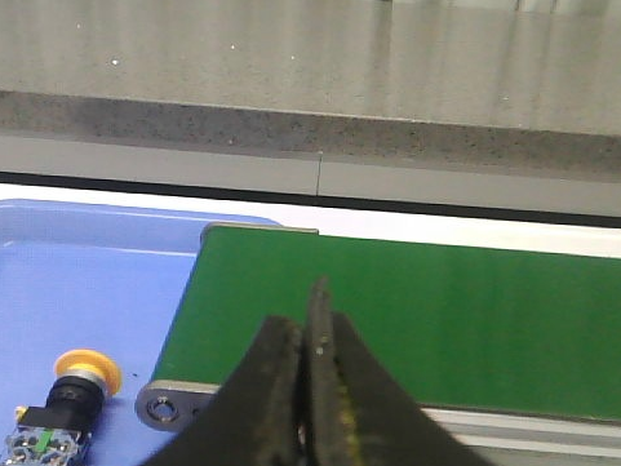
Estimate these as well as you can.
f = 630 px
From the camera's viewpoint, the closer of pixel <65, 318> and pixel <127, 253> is pixel <65, 318>.
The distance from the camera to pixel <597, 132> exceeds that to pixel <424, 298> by 0.19 m.
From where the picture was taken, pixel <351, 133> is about 0.56 m away.
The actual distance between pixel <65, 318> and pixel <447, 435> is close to 0.41 m.
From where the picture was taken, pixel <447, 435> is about 0.07 m away.
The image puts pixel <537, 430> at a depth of 0.31 m.
